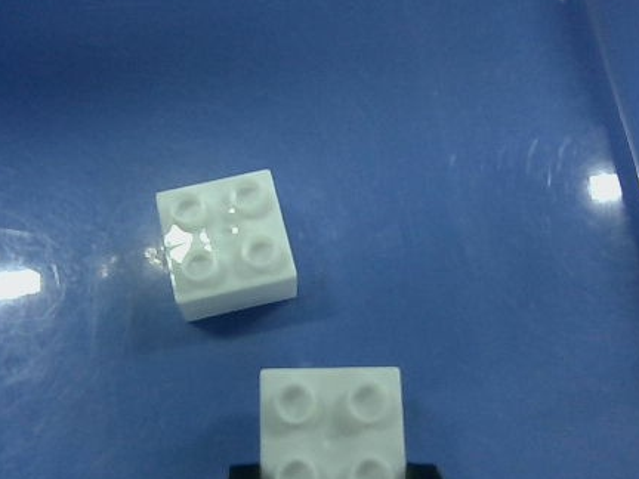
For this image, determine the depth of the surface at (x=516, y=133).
about 22.0 centimeters

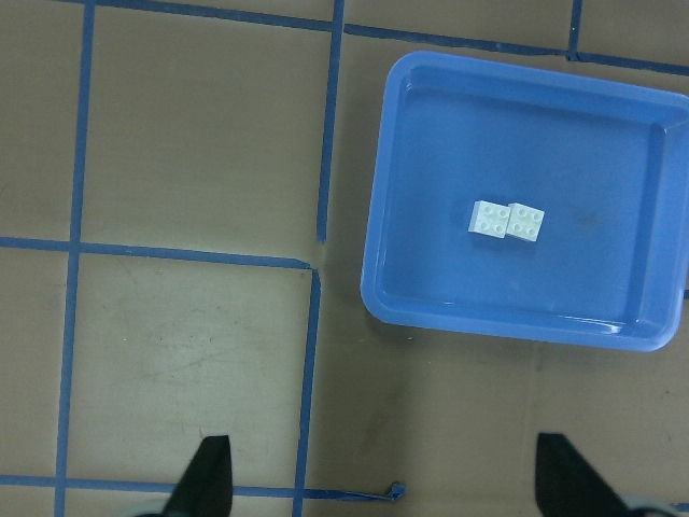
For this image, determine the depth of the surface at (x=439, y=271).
about 52.3 centimeters

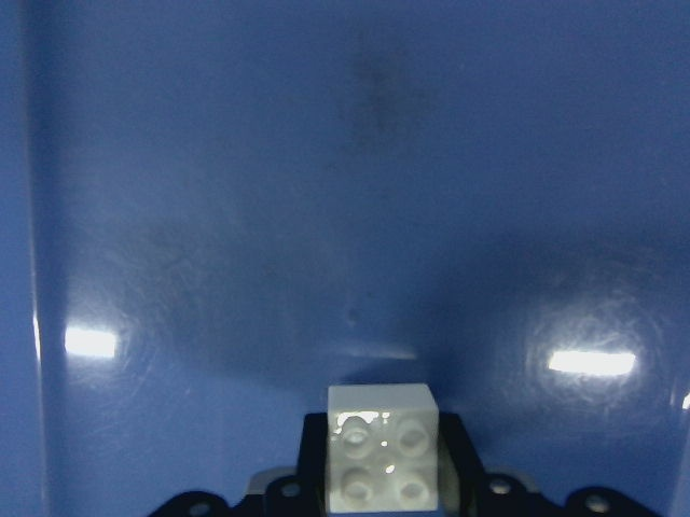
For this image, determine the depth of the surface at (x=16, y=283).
about 16.6 centimeters

